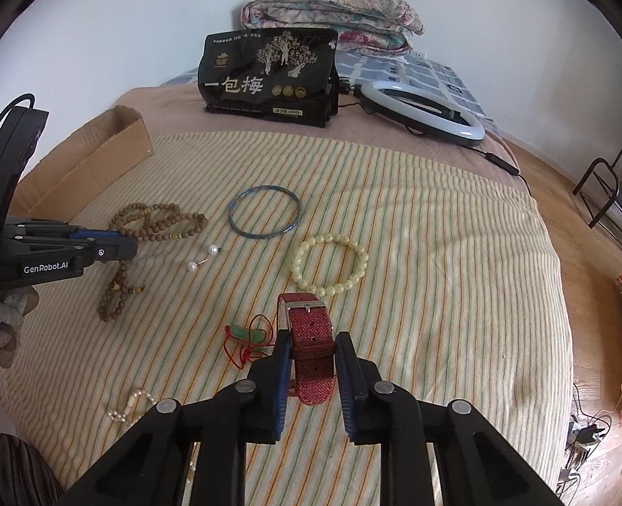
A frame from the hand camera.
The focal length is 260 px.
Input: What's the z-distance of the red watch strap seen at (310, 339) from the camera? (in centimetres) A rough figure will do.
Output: 11 centimetres
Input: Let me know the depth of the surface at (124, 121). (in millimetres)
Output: 330 millimetres
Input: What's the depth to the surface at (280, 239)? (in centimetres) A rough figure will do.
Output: 22 centimetres
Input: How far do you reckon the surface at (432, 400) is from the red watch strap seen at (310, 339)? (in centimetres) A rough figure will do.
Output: 11 centimetres
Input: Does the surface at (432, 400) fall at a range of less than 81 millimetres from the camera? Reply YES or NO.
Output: NO
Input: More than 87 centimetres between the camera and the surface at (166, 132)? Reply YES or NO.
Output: NO
